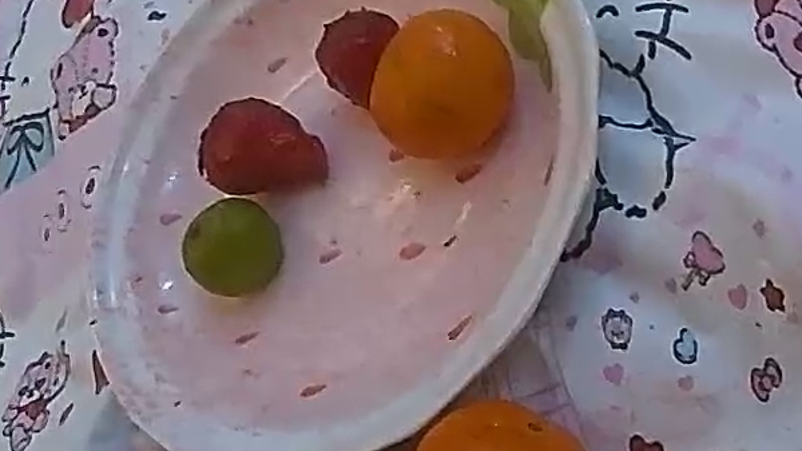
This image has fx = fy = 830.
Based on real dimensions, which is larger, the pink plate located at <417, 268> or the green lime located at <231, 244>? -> The pink plate.
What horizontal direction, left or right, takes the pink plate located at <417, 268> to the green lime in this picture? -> Left.
